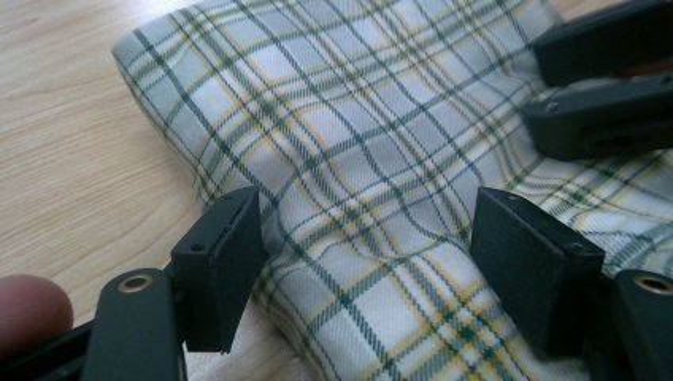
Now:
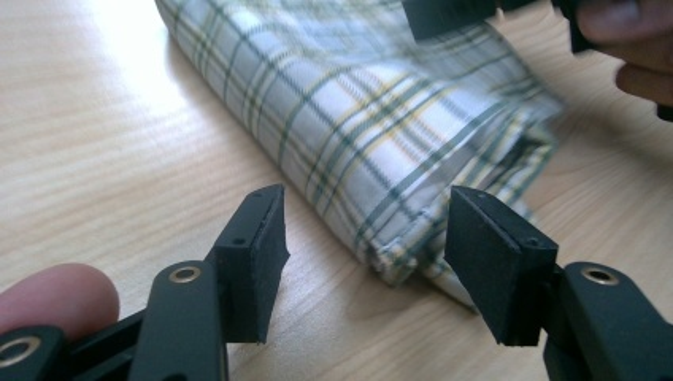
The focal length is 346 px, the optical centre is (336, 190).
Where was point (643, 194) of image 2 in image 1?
out of view
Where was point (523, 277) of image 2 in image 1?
on the gripper
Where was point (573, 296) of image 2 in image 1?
on the gripper
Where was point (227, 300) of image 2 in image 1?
on the gripper
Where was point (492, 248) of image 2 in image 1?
on the gripper
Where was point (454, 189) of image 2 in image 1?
on the gripper
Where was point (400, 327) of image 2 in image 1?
out of view
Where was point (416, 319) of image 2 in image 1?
out of view
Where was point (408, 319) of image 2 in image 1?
out of view
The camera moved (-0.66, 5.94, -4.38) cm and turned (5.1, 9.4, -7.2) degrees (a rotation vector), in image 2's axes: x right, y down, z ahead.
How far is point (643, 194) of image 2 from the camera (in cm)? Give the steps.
Same point in image 1: out of view, so can't triangulate
Depth ~ 19.1 cm
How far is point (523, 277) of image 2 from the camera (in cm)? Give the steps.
Same point in image 1: it moves with the camera, so can't triangulate
Depth ~ 7.1 cm
